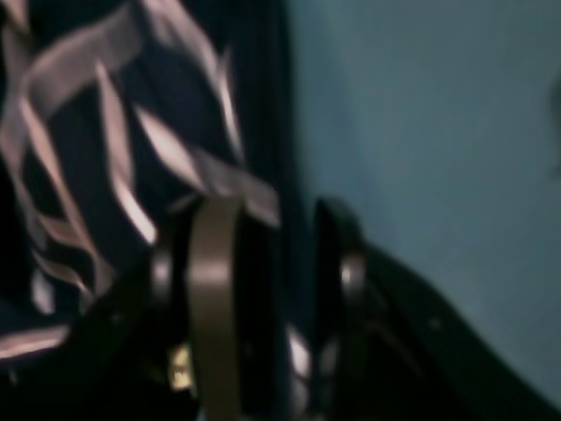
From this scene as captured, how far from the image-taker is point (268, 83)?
0.13 meters

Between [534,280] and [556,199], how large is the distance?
19 millimetres

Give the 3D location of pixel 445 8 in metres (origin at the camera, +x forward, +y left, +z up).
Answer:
(0.124, -0.037, 0.044)

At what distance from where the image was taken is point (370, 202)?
0.14 meters

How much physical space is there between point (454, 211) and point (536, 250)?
2.0cm

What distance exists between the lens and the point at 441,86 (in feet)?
0.42

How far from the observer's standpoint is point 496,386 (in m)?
0.07

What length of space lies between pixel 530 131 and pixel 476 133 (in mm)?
11

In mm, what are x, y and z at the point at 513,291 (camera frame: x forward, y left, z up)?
(126, -55, -19)

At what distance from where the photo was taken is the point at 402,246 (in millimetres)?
137

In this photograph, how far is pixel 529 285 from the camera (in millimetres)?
125

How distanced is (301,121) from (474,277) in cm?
5.7

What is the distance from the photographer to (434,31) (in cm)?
12.6

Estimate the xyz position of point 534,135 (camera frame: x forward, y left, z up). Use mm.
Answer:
(120, -55, 16)

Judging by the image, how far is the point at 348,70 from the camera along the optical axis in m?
0.14

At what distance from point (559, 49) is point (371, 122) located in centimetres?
4.3

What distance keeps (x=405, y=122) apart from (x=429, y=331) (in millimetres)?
70

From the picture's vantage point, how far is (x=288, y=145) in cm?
13.2
